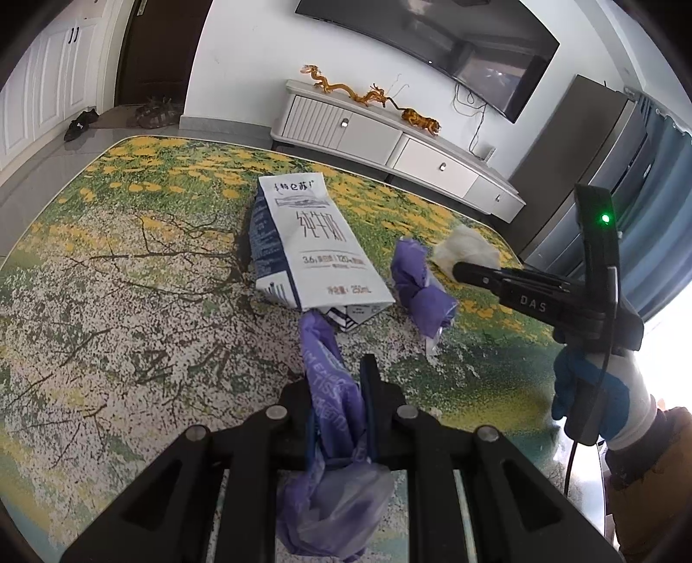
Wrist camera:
Which lies at a shorter distance from the camera: point 387,220 or point 509,189?
=> Point 387,220.
What's farther from the viewpoint: point 209,254 or point 251,186?
=> Point 251,186.
Is point 501,221 less than 80 cm from the camera?
=> No.
Taking 5.4 cm as the threshold, is point 385,303 beyond it from the camera?
=> Yes.
How far is point 310,302 from where the picture was taken, in cm?
=> 11.8 cm.
